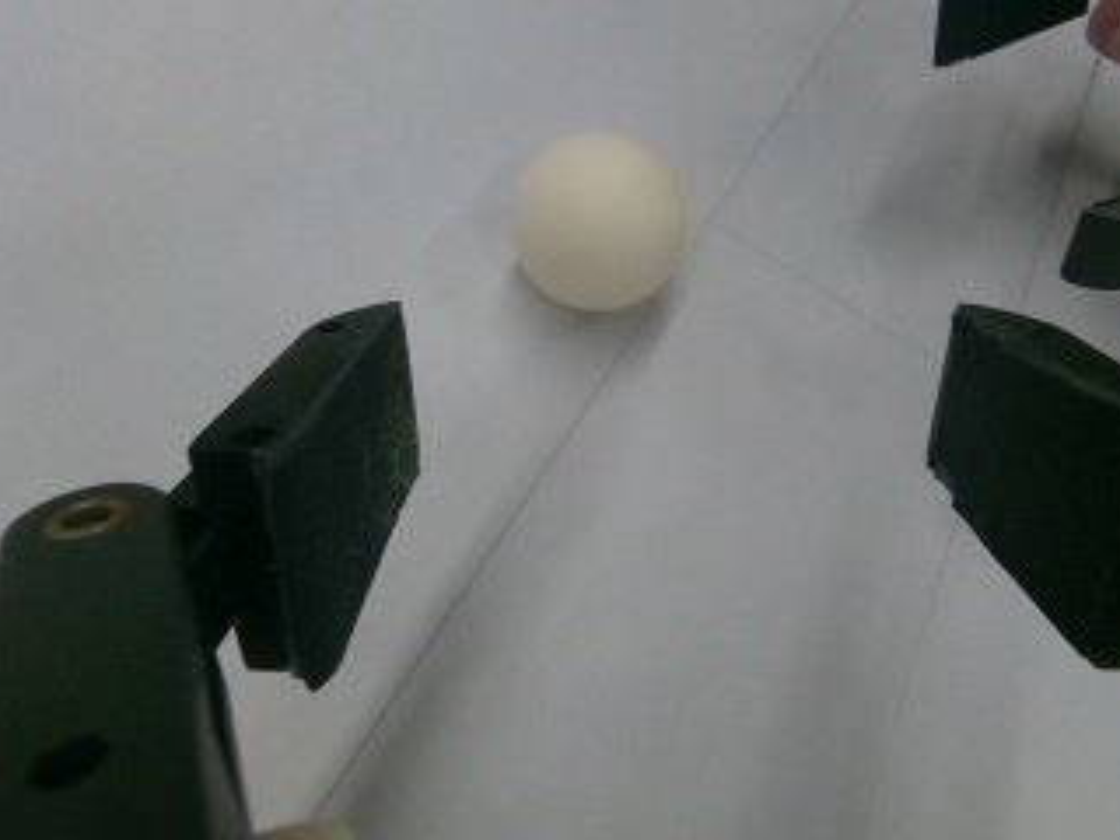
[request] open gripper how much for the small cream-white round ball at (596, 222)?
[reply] roughly 4 centimetres
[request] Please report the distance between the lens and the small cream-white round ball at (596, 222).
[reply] roughly 16 centimetres
